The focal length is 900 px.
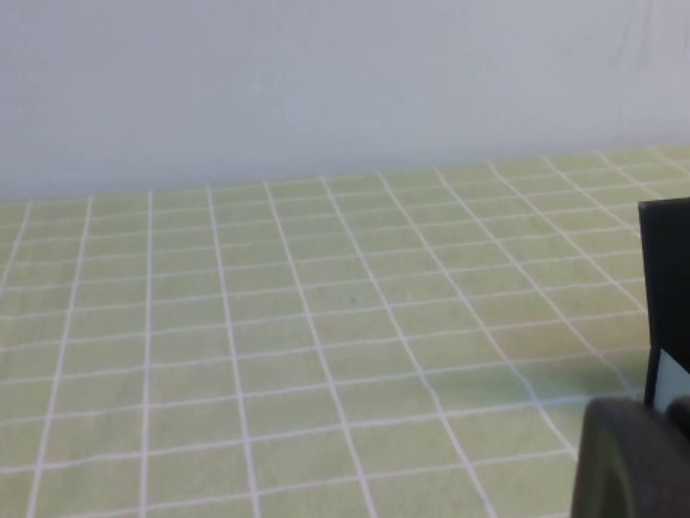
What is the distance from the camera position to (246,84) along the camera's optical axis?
2.509 feet

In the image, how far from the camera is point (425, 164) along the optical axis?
2.690 feet

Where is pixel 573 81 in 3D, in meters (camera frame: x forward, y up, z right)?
(0.803, 0.153, 0.198)

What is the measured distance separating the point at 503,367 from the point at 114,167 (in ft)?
1.386

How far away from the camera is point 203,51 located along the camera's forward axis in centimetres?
74.6

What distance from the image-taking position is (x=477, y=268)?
637mm

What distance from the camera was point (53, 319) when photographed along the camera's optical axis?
0.585 metres

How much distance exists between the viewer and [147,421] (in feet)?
1.548

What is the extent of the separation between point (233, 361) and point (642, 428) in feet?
1.461

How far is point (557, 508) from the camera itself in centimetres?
39.9

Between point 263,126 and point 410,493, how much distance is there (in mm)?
446

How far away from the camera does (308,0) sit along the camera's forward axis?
2.423ft

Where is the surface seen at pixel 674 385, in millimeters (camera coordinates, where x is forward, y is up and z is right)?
(413, -56, 146)

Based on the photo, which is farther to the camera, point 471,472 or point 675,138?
point 675,138

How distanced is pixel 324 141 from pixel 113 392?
0.367 m

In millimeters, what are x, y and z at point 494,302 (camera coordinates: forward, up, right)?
(587, -28, 96)

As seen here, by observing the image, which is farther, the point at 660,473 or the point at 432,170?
the point at 432,170

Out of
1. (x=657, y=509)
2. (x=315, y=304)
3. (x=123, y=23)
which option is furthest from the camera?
(x=123, y=23)

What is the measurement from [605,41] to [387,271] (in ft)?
1.018

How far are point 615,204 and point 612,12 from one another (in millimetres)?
168

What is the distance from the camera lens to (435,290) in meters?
0.606

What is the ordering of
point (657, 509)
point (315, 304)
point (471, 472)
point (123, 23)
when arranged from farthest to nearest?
point (123, 23)
point (315, 304)
point (471, 472)
point (657, 509)

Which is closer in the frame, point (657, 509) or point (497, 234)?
point (657, 509)
